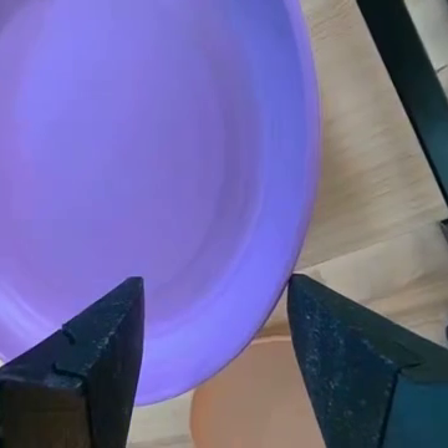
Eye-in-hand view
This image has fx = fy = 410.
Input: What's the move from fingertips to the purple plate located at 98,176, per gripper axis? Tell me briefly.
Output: 0.044 m left, 0.015 m up and 0.072 m forward from the fingertips.
